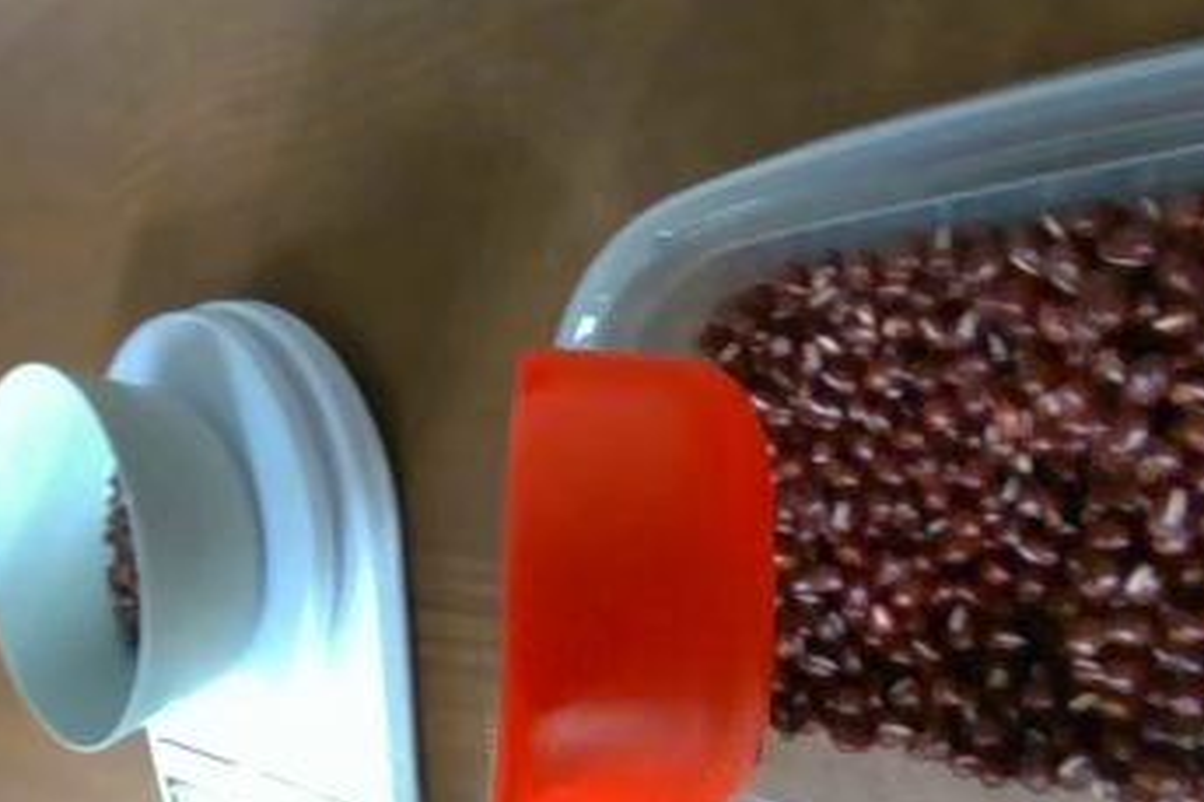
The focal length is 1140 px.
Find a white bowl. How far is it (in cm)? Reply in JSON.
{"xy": [36, 450], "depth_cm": 38.3}
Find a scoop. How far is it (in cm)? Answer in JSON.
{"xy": [638, 544], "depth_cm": 10.2}
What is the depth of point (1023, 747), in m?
0.18
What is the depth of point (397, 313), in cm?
35.6
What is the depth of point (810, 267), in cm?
19.8
